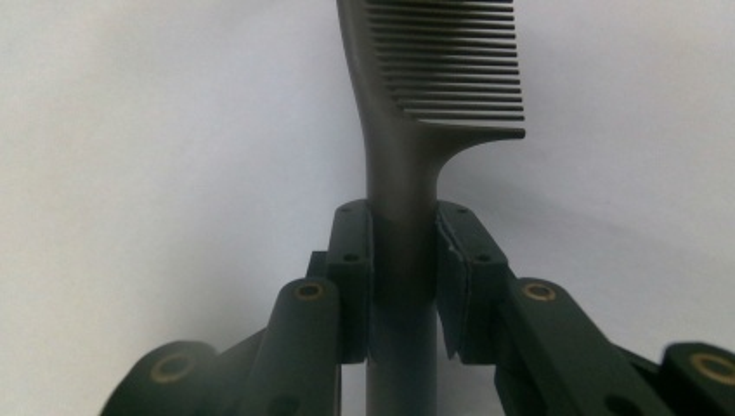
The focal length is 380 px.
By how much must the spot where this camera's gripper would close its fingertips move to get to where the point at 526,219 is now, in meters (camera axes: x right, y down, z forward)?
(0.049, -0.002, 0.024)

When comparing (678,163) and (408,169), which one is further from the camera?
(678,163)

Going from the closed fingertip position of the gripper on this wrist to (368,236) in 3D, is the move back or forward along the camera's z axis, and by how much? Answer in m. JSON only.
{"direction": "back", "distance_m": 0.030}

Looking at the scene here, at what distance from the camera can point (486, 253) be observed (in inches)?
2.91

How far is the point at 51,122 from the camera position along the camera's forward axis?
0.663ft

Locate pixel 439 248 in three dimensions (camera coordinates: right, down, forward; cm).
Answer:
(1.7, 1.0, 8.8)

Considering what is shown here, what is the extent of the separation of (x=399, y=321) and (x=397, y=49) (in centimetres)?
6.1

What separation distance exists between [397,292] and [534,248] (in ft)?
0.225

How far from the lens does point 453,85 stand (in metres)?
0.082

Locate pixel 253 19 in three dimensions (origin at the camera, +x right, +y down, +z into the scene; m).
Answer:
(-0.059, -0.098, 0.196)

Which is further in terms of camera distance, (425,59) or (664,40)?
(664,40)

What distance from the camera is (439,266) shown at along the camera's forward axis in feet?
0.288

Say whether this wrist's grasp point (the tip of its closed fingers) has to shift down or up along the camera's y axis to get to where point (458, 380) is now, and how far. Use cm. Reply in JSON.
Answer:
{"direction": "down", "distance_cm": 5.0}

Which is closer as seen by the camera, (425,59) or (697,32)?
(425,59)

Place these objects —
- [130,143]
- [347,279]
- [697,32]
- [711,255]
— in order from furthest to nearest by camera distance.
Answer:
1. [130,143]
2. [697,32]
3. [711,255]
4. [347,279]

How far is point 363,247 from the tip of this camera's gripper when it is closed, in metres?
0.036

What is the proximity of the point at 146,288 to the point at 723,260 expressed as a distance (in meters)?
0.211

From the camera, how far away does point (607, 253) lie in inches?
5.00

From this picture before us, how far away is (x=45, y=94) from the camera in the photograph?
21.0 cm

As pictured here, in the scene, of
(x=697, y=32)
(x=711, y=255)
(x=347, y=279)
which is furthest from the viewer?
(x=697, y=32)

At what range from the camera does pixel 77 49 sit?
0.217 m

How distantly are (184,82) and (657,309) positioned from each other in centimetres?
22.2

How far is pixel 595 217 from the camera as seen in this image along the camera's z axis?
131 mm

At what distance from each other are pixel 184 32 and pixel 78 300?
14.5 cm

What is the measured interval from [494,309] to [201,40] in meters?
0.201

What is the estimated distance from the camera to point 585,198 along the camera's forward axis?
134mm

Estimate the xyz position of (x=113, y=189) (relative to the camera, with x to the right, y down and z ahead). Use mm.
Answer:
(-121, -8, 179)
